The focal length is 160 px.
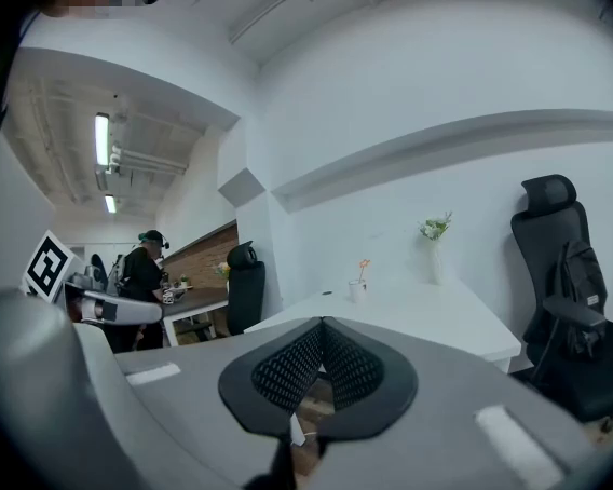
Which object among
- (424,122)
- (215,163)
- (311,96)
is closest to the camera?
(424,122)

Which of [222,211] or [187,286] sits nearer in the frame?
[222,211]

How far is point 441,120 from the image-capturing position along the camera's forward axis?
0.46 m

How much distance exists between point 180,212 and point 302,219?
2514 millimetres

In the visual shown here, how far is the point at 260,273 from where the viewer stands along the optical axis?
889 millimetres

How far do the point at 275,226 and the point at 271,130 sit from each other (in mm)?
726

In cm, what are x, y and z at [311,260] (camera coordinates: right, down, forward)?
(3.1, 10.4, 107.4)

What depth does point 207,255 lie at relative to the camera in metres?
2.03

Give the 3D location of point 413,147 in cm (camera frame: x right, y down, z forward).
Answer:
(55.2, -51.2, 66.3)

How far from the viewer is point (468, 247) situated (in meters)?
0.56

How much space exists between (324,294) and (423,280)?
1.784ft

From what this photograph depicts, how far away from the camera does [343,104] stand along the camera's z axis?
72.5 centimetres

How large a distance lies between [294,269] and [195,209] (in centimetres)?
175.3

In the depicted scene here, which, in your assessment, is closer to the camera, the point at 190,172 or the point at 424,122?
the point at 424,122

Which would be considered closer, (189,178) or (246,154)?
(246,154)

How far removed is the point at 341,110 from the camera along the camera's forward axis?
0.73 meters

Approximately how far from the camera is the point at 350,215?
2.967ft

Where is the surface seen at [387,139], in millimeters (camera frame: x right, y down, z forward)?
(369, -488, 614)

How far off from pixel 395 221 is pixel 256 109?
4.556 feet

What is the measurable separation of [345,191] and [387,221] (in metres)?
0.30

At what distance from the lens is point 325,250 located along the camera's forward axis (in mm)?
1009

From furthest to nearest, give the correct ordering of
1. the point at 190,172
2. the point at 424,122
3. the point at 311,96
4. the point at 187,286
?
the point at 187,286 → the point at 190,172 → the point at 311,96 → the point at 424,122

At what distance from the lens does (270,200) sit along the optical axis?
1.05 meters
